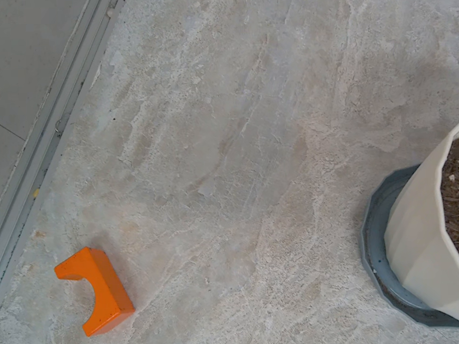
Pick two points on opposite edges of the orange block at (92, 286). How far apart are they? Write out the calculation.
Physical size: about 6.4 cm
Endpoints: (75, 254), (113, 327)
Size in the image = sqrt((113 - 75)^2 + (327 - 254)^2) = 82 px
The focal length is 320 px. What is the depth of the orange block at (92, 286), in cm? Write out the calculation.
Depth = focal length * physical size / size in the image = 320 * 6.4 / 82 = 25.0 cm
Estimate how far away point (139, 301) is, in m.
0.28
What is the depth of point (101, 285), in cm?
25.3
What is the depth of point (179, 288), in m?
0.28
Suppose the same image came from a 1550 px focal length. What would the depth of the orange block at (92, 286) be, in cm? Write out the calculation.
Depth = focal length * physical size / size in the image = 1550 * 6.4 / 82 = 121.0 cm
